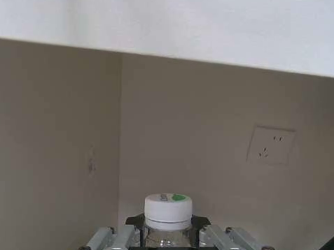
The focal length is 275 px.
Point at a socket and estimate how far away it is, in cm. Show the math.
Position in the image: (272, 145)
Edges: (249, 143), (291, 149)
Size in pixels = √((291 − 249)² + (149 − 143)²) = 42 px
Actual size ≈ 8.6 cm
Depth = focal length × actual size ÷ size in pixels = 275 × 8.6 ÷ 42 = 56.3 cm
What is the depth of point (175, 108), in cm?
55.1
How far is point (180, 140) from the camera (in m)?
0.578
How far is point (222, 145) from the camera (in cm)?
57.1
